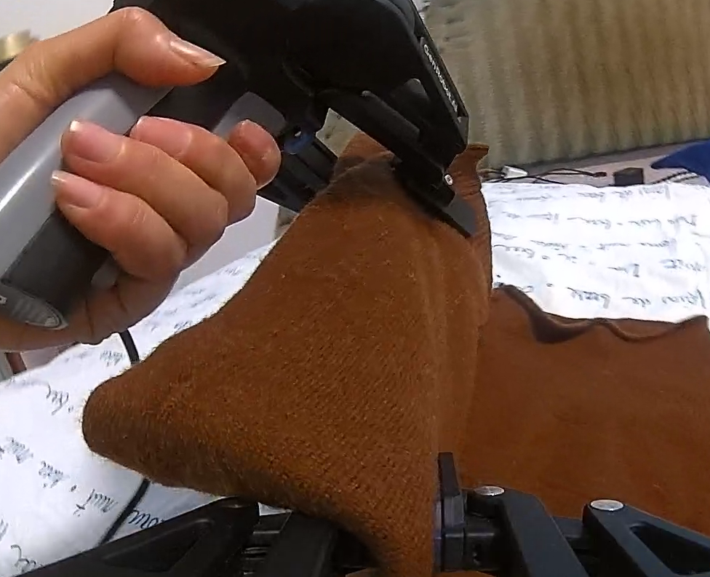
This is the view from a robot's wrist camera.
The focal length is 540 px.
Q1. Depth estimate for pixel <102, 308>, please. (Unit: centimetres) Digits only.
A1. 14.3

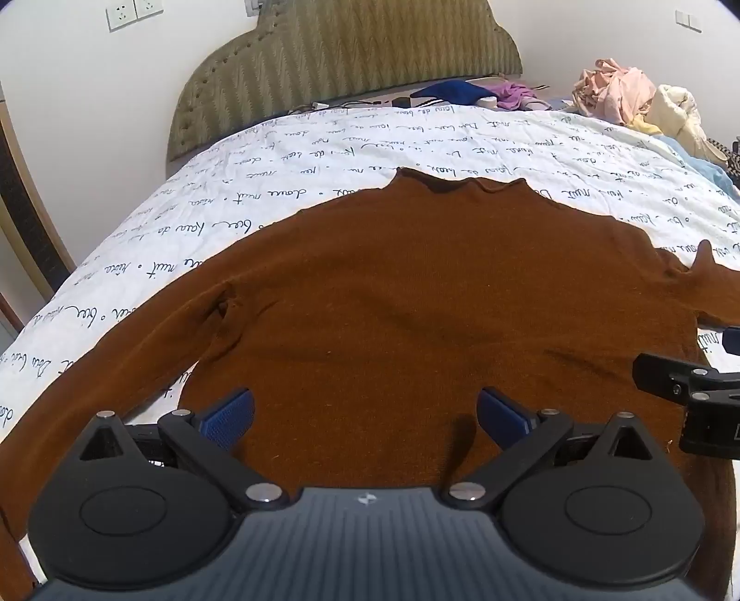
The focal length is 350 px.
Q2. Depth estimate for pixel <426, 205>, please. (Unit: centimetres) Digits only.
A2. 35.2

